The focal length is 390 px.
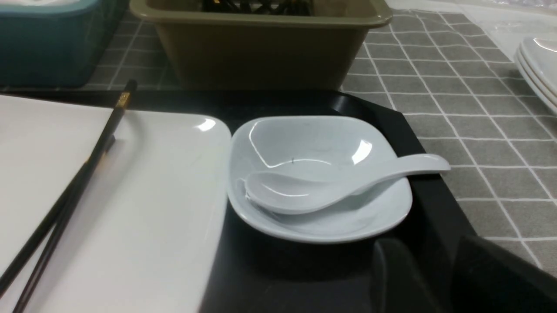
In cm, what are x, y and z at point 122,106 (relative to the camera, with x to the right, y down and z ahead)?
(-13.7, -4.8, 33.0)

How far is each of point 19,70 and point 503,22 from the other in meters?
0.614

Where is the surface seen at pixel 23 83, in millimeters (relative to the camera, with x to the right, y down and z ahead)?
(-254, -77, 382)

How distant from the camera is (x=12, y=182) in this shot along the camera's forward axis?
0.935ft

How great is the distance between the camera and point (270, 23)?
1.064 feet

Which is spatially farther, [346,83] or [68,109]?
[346,83]

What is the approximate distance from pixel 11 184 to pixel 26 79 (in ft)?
0.471

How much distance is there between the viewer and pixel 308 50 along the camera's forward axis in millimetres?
358

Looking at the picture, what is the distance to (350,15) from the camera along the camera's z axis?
0.404 metres

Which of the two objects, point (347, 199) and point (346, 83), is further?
point (346, 83)

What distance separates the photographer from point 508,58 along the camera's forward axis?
1.627ft

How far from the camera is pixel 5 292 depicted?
225 mm

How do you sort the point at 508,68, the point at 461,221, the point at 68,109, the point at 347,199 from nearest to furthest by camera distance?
1. the point at 461,221
2. the point at 347,199
3. the point at 68,109
4. the point at 508,68

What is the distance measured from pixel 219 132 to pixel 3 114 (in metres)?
0.178

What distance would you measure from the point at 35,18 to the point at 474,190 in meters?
0.379

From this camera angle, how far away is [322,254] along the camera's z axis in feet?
0.863

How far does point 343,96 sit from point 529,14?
426 mm

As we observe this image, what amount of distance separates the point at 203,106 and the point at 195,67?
0.122ft

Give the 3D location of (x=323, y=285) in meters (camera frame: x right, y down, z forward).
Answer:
(0.023, 0.076, 0.246)

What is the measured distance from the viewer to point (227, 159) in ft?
0.947

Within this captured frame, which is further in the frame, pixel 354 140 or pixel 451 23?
pixel 451 23

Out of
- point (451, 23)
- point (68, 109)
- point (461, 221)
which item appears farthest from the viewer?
point (451, 23)

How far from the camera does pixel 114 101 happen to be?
14.30 inches
